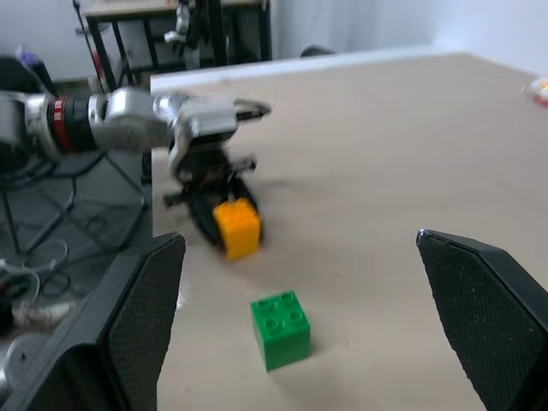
What does the green cube located at column 281, row 330 measure across, in centimeters?
3
depth from camera for the yellow-orange cube located at column 237, row 228
Use centimeters.
29
